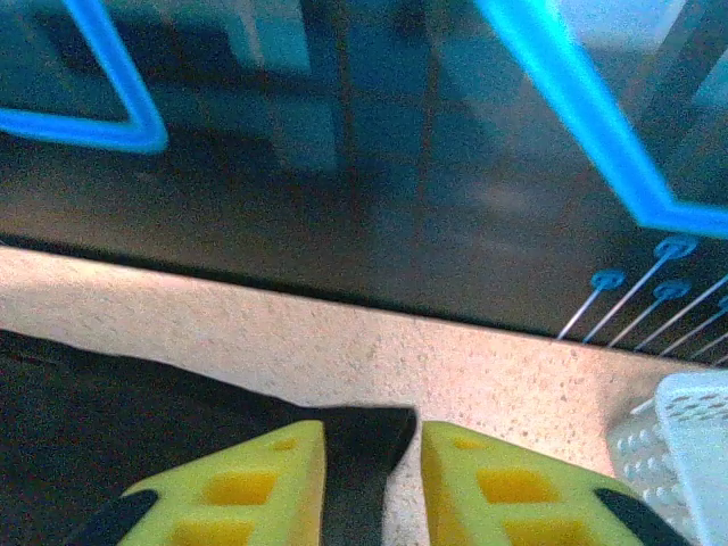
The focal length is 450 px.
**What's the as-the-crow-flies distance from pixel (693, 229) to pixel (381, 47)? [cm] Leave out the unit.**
17.4

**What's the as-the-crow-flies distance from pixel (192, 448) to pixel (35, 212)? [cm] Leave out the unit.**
22.4

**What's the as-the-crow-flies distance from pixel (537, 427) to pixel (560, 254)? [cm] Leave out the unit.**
12.8

